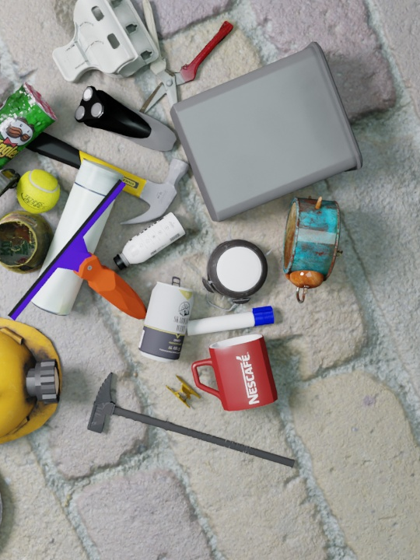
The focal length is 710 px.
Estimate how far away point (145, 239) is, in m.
1.069
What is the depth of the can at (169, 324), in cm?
108.1
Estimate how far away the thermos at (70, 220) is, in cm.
106.2
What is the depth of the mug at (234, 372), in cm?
107.5
